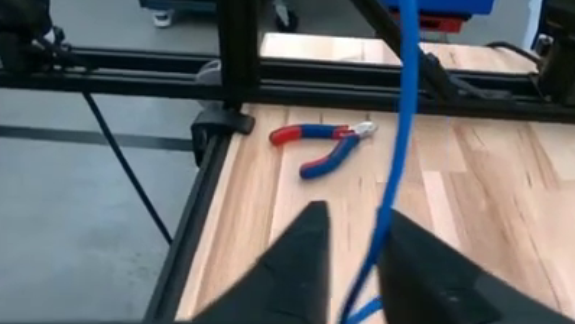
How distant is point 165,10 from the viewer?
92.74 inches

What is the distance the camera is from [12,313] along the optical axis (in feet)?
3.769

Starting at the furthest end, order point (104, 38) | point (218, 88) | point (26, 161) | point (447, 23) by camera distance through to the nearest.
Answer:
point (104, 38)
point (447, 23)
point (26, 161)
point (218, 88)

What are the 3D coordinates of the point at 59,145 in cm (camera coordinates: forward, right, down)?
(164.3, -78.2, -5.9)

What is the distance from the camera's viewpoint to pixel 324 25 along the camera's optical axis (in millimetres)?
2351

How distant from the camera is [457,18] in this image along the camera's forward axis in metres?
1.794

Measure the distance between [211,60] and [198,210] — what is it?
219 mm

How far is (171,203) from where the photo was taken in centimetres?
143.5

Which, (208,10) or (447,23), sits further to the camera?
(208,10)

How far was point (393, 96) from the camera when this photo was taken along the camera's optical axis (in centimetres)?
49.5

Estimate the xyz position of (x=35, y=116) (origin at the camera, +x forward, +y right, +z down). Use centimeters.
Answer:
(177.0, -93.4, -17.1)

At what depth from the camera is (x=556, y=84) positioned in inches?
18.83

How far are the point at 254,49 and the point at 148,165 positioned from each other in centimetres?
117.8

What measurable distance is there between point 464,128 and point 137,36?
2.111m

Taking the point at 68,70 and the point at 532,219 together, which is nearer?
the point at 532,219

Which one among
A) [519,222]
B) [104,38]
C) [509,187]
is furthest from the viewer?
[104,38]

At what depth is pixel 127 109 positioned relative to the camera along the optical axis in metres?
1.822

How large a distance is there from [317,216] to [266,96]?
0.417 meters

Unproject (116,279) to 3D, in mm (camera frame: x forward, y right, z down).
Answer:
(1224, -435, 299)

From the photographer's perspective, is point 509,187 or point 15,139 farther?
point 15,139

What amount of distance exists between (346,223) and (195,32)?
2146 millimetres

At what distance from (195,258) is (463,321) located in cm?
30.7

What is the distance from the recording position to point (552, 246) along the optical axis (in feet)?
1.179
